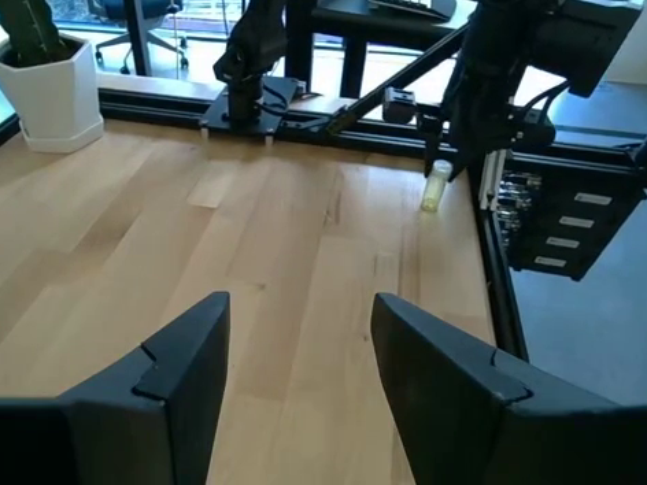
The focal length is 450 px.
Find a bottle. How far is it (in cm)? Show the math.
Position in the image: (440, 174)
Edge pixels: (426, 210), (445, 161)
Apparent size = sqrt((445 - 426)^2 + (210 - 161)^2) = 53 px
Real size: about 6.8 cm
Depth = focal length * real size / apparent size = 450 * 6.8 / 53 = 57.7 cm
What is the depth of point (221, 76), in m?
0.669
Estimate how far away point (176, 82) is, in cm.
86.4
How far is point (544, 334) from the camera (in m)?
1.421
